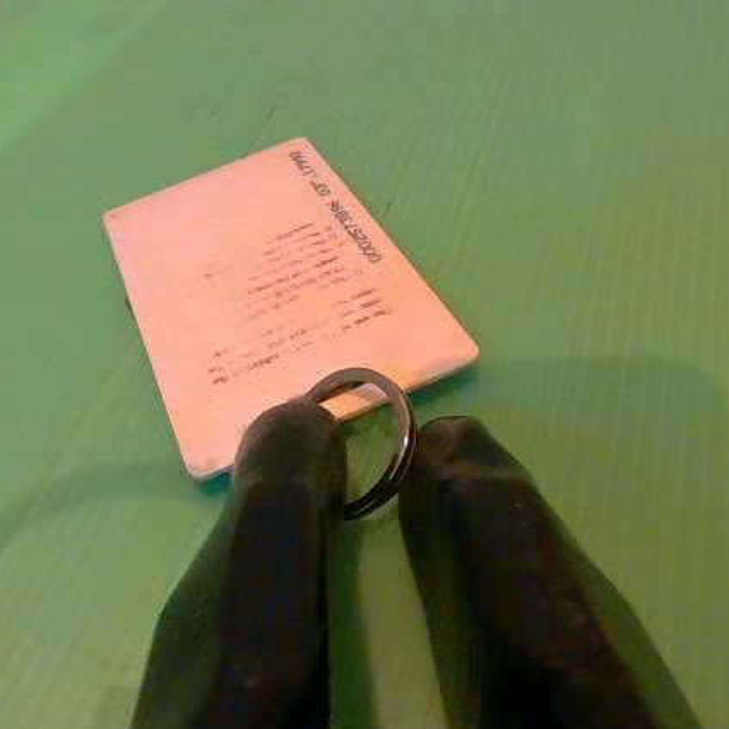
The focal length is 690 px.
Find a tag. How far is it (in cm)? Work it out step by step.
Location: (266, 283)
Opposite edges: (147, 349), (393, 244)
Span in pixels = √((393 - 147)² + (349 - 244)²) = 267 px
True span ≈ 5.1 cm
Distance = focal length · true span / span in pixels = 690 · 5.1 / 267 = 13.2 cm
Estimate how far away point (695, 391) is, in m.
0.11
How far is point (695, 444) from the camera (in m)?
0.11
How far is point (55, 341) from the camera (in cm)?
15.2
